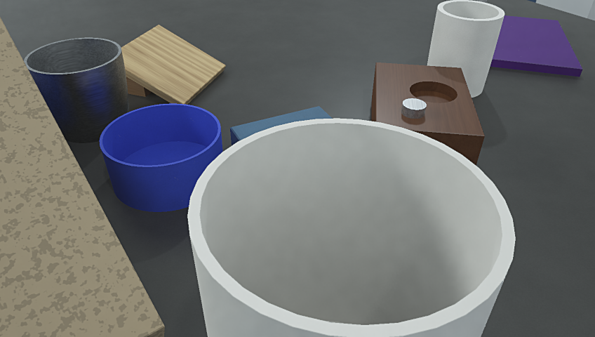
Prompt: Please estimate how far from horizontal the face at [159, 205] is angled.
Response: roughly 89°

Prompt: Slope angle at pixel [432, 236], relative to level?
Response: roughly 90°

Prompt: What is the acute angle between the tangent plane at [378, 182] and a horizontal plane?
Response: roughly 90°

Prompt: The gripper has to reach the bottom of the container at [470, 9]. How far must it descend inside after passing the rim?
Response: roughly 6.4 centimetres

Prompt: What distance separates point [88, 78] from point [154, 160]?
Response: roughly 7.0 centimetres

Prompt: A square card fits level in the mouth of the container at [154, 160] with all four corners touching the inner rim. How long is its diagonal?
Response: roughly 7.1 centimetres

